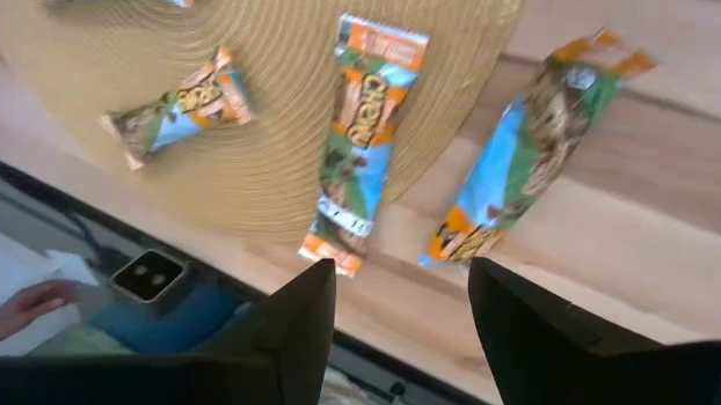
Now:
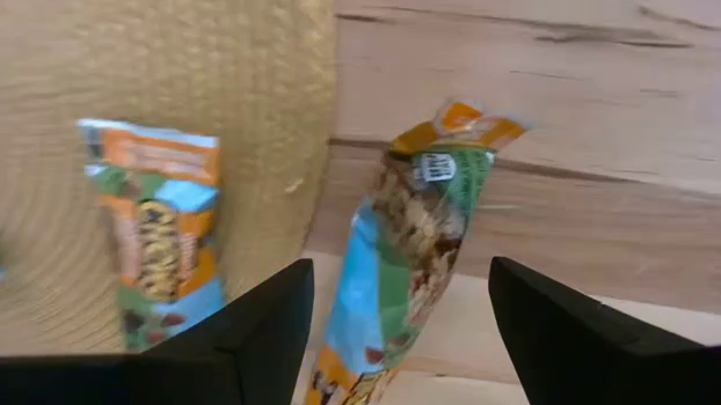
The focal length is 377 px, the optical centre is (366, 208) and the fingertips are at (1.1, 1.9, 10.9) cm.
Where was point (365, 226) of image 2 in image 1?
[513, 116]
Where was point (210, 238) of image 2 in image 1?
[400, 110]
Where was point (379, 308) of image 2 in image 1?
[506, 179]
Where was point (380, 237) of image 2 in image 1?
[522, 124]
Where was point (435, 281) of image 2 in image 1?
[554, 162]
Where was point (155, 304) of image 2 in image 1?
[355, 147]
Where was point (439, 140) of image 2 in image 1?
[588, 56]
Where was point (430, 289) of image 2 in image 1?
[549, 168]
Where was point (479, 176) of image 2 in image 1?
[608, 93]
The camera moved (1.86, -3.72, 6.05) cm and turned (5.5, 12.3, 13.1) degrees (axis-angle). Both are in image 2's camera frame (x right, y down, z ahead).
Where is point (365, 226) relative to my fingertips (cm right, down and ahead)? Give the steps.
In image 1: (513, 116)
Lens distortion: small
Without the rotation = (513, 116) rotated by (-5.5, -12.3, -13.1) degrees = (406, 137)
Parallax in y = 137 - 226 = -89 px
Pixels from centre = 137 - 208 = -71 px
Depth = (focal length * move down - pixels from centre * move ahead) / parallax = (377 * (-3.72) - (-71) * 6.05) / (-89) = (-1402.44 - (-429.55)) / (-89) = -972.89 / (-89) = 10.9 cm
Right of the camera = (x - centre x) * depth / focal length = (365 - 366) * 10.9 / 377 = 0.0 cm
Down from the camera = (y - centre y) * depth / focal length = (226 - 208) * 10.9 / 377 = 0.5 cm
Offset = (right, down, depth) - fingertips = (0.0, 0.5, 10.9) - (1.1, 1.9, 10.9) = (-1.1, -1.4, 0.0) cm
Between the fingers? maybe
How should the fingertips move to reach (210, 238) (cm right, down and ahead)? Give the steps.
In image 1: (400, 110)
Lens distortion: small
Without the rotation = (400, 110) rotated by (-5.5, -12.3, -13.1) degrees = (301, 151)
Parallax in x = 301 - 210 = 91 px
Pixels from centre = 301 - 366 = -65 px
Depth = (focal length * move right - pixels from centre * move ahead) / parallax = (377 * 1.86 - (-65) * 6.05) / 91 = (701.22 - (-393.25)) / 91 = 1094.47 / 91 = 12.0 cm
Right of the camera = (x - centre x) * depth / focal length = (210 - 366) * 12.0 / 377 = -5.0 cm
Down from the camera = (y - centre y) * depth / focal length = (238 - 208) * 12.0 / 377 = 1.0 cm
Offset = (right, down, depth) - fingertips = (-5.0, 1.0, 12.0) - (1.1, 1.9, 10.9) = (-6.1, -0.9, 1.1) cm
Between the fingers? no
